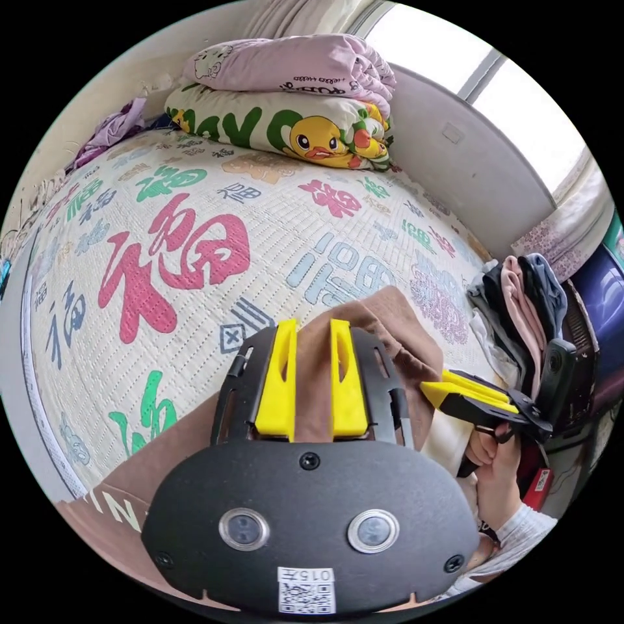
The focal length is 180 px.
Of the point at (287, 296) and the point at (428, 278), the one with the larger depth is the point at (428, 278).
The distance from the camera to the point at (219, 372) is thirteen centimetres.
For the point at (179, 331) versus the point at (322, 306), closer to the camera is the point at (179, 331).
